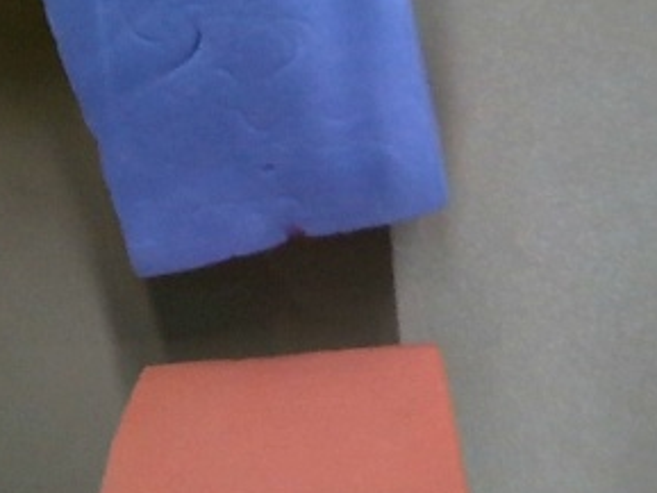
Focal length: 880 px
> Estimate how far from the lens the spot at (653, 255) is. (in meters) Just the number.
0.214
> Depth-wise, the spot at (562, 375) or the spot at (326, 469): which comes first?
spot at (326, 469)
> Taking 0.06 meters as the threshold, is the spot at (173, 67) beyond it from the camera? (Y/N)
Y
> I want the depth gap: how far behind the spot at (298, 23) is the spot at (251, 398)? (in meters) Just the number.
0.022
